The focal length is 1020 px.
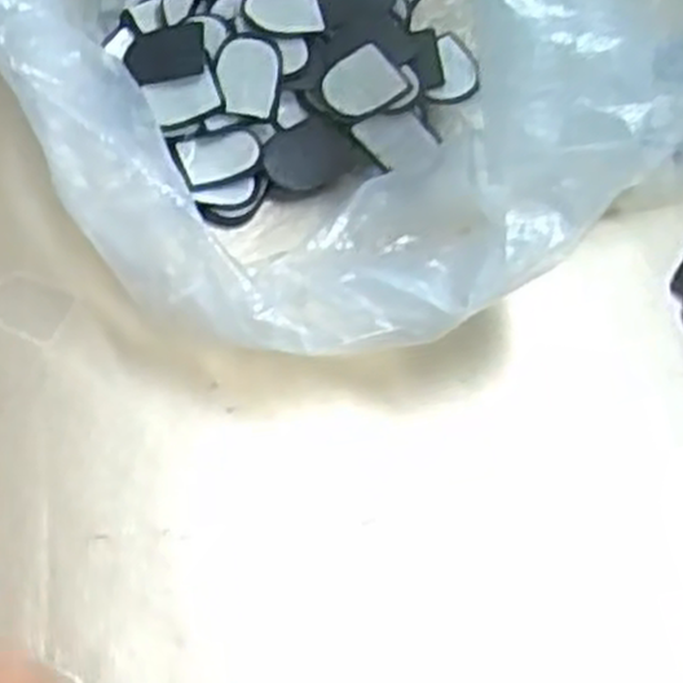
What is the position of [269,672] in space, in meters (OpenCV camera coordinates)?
(-0.021, 0.093, 0.298)

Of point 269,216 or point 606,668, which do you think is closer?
point 606,668

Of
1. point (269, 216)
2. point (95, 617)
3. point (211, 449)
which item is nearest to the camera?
point (95, 617)

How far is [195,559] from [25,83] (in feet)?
0.55

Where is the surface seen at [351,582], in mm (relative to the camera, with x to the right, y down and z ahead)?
(2, 72, 317)

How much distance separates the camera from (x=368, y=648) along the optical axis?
0.31m

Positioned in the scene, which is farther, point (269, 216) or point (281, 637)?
point (269, 216)

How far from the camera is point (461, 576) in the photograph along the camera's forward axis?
32.4 centimetres

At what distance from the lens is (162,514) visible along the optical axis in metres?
0.32

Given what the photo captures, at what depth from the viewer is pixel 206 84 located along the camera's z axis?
38.4cm

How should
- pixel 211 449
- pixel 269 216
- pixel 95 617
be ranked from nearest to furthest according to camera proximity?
1. pixel 95 617
2. pixel 211 449
3. pixel 269 216

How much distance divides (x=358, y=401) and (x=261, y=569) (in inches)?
2.65

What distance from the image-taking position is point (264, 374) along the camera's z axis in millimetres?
348

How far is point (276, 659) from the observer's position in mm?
301

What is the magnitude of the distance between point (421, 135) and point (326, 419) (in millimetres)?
124

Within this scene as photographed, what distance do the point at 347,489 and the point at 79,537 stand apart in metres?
0.09

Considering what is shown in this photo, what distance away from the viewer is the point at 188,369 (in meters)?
0.34

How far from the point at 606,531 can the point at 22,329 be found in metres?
0.20

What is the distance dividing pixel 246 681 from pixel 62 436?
0.308 feet

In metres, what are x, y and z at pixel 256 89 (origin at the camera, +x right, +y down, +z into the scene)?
(-0.032, -0.097, 0.386)

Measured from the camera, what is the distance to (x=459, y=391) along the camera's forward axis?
1.166 ft

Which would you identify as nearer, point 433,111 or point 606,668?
point 606,668

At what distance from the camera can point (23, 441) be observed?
12.58 inches
